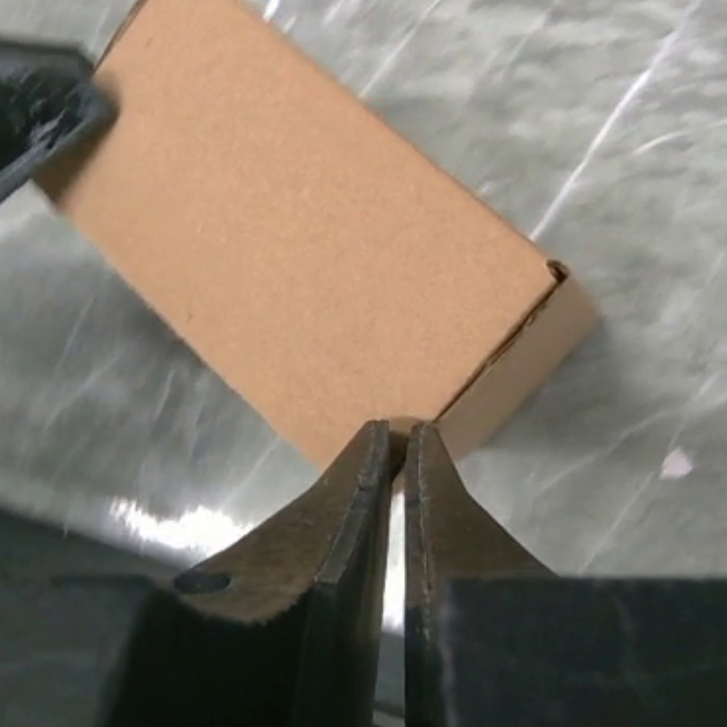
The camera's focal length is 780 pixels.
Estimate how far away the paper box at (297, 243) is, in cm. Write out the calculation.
Real size ~ 6.1 cm
Endpoints: (202, 358), (393, 130)
Apparent size = sqrt((393 - 202)**2 + (358 - 130)**2) = 297 px
Depth = focal length * real size / apparent size = 780 * 6.1 / 297 = 16.0 cm
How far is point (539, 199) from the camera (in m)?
0.255
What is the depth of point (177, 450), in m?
0.264
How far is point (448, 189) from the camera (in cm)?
14.3
